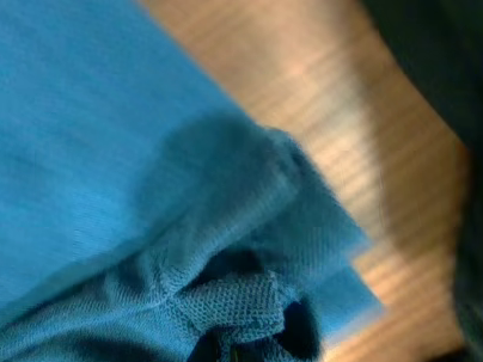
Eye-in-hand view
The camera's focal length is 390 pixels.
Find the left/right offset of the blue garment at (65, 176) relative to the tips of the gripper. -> 4.5 centimeters to the left
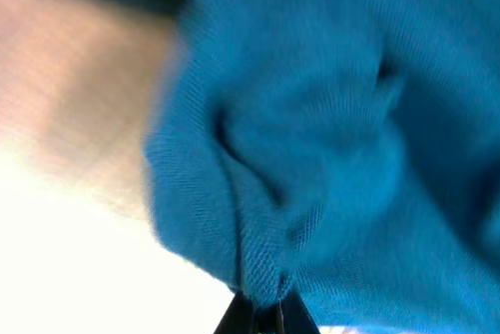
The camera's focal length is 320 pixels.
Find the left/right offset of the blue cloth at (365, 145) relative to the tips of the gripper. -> 4.3 centimeters to the right
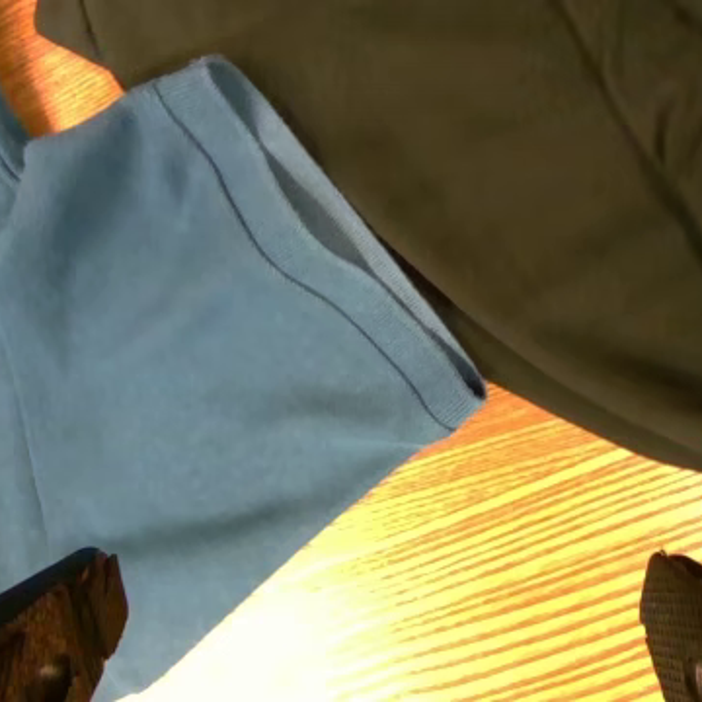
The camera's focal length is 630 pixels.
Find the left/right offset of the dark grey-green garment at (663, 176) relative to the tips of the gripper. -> 10.2 centimeters to the right
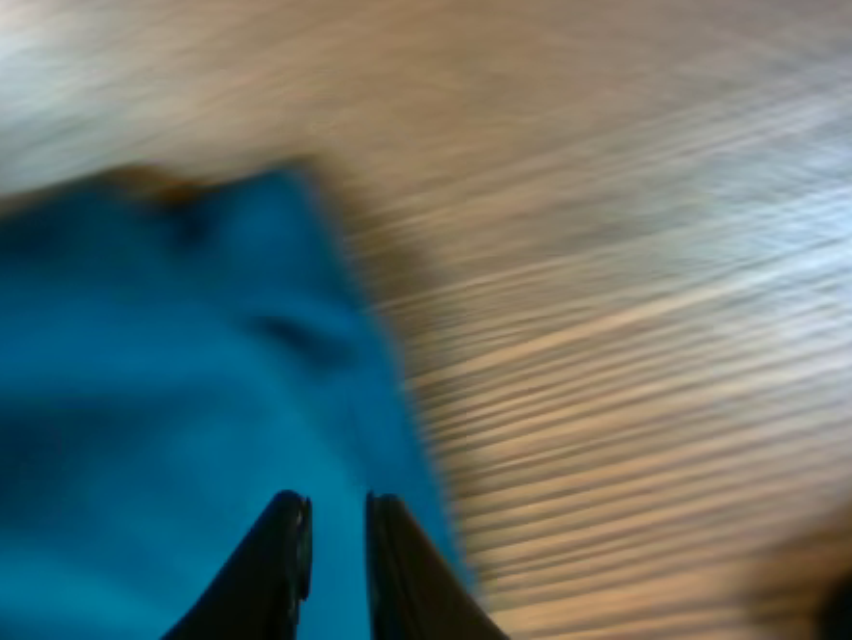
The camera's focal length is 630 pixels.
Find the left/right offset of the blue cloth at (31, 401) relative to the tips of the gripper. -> 9.1 centimeters to the left
